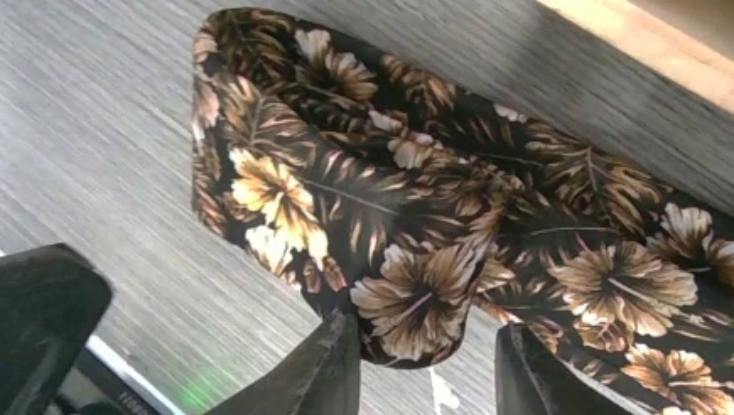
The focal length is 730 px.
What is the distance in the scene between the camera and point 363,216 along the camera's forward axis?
138 millimetres

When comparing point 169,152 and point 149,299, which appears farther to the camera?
point 149,299

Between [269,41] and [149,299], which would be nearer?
[269,41]

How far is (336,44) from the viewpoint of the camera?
6.93 inches

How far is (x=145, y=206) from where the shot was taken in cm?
25.6

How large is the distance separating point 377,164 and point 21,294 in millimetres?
63

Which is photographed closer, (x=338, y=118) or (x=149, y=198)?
(x=338, y=118)

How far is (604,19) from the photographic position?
0.306 ft

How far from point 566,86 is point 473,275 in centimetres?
4.5

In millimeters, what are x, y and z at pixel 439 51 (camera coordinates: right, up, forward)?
(17, 35, 167)

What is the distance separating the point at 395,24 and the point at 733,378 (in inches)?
4.22

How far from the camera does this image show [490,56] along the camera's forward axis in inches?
6.30

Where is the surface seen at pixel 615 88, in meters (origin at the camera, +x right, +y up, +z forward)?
(0.051, 0.024, 0.146)

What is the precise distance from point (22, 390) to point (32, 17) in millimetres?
171

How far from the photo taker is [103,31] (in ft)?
0.764

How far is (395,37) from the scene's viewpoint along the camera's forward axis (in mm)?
173

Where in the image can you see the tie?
(577, 279)

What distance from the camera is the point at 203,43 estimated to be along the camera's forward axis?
164 millimetres
